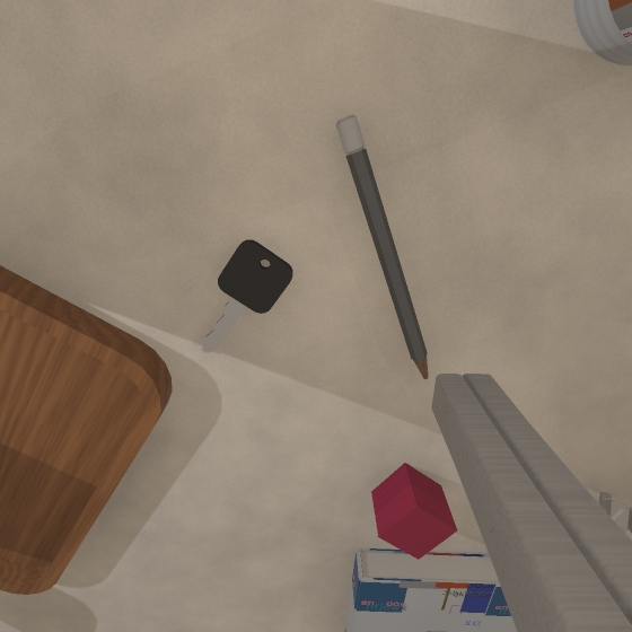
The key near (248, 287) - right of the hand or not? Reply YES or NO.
NO
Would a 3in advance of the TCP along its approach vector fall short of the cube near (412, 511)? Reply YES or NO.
NO
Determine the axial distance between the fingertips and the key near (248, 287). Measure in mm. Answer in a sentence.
In the pointing direction, the distance still to close between the jaws and the key near (248, 287) is 66mm.
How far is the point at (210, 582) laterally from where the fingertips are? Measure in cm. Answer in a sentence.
The arm's lateral step to align the jaws with the point at (210, 582) is 9.8cm to the left.
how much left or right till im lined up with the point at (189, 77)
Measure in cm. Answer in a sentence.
Measured left/right from the fingertips, the point at (189, 77) sits 7.5cm to the left.
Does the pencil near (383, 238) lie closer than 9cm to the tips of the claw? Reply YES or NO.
YES
